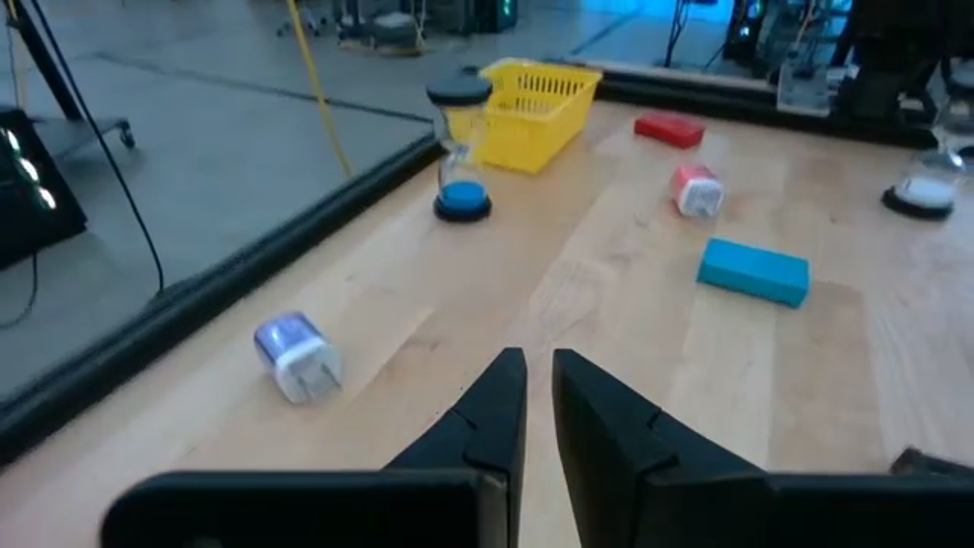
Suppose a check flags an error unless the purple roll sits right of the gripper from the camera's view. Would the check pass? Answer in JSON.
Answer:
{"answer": "no"}
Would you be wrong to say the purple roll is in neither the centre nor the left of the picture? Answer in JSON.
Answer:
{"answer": "yes"}
